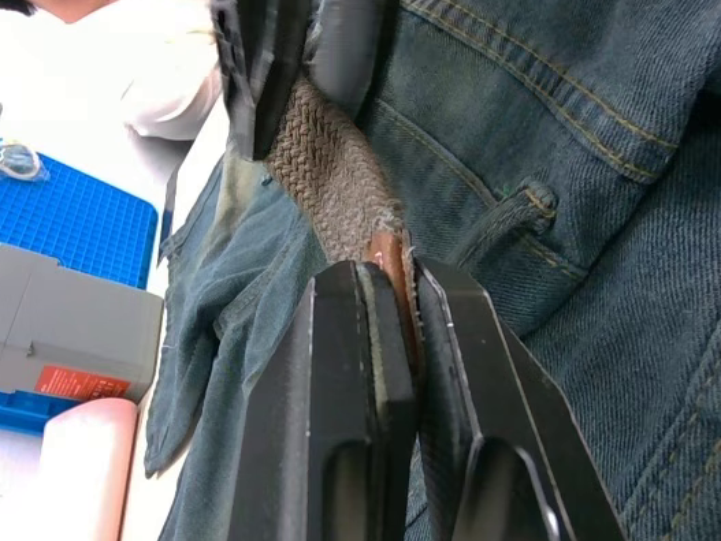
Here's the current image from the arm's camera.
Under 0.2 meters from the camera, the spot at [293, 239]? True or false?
false

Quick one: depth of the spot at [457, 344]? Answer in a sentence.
It's 0.067 meters away.

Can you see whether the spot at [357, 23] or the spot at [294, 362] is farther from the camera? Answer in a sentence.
My answer is the spot at [357, 23].

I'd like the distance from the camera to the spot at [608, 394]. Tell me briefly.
Roughly 0.124 meters from the viewpoint.

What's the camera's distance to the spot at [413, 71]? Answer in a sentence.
It's 0.226 meters away.

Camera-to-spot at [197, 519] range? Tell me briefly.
Somewhere near 0.278 meters.

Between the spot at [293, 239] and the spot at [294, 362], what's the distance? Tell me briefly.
roughly 0.240 meters

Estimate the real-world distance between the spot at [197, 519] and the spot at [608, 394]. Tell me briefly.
0.233 meters or so.

